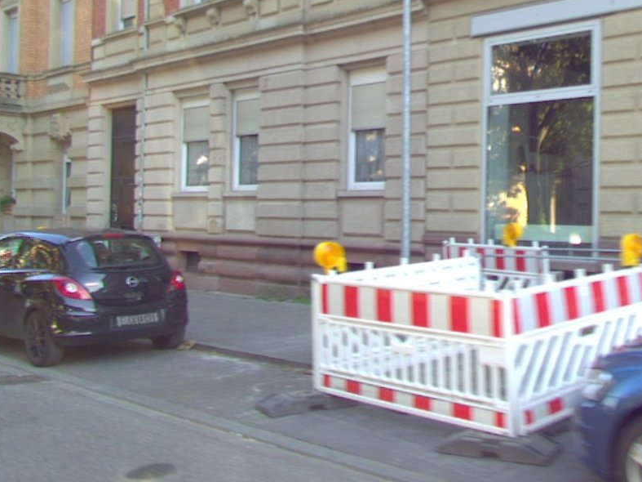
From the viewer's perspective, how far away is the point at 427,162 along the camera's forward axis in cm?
1184

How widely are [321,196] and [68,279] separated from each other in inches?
210

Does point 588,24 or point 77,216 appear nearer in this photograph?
point 588,24

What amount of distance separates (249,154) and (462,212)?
18.9 ft

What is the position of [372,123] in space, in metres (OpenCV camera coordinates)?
(0.86, -1.84, 13.12)

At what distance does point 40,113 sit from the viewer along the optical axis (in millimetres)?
22048

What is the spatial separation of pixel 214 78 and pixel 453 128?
611cm

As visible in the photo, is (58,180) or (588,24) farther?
(58,180)

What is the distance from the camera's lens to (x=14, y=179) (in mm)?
24382

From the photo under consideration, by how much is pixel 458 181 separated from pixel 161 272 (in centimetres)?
425

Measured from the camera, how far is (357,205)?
13.2 metres

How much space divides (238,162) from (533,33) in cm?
714

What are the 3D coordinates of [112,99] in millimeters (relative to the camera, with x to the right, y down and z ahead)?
(-4659, -3172, 19335)

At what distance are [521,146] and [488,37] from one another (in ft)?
8.06

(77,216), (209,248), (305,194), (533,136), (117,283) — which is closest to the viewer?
(117,283)

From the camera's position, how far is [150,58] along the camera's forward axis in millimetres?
17236

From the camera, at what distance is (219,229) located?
15924 mm

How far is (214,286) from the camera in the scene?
15944 millimetres

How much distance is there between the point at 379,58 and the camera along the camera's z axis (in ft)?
41.6

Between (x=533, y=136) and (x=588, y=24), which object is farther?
(x=533, y=136)

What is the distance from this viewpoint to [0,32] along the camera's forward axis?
78.9 ft

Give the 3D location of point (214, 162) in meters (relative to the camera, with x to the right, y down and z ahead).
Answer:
(-1.99, -1.48, 15.99)

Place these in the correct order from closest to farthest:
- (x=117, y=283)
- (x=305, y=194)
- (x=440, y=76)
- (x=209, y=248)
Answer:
1. (x=117, y=283)
2. (x=440, y=76)
3. (x=305, y=194)
4. (x=209, y=248)
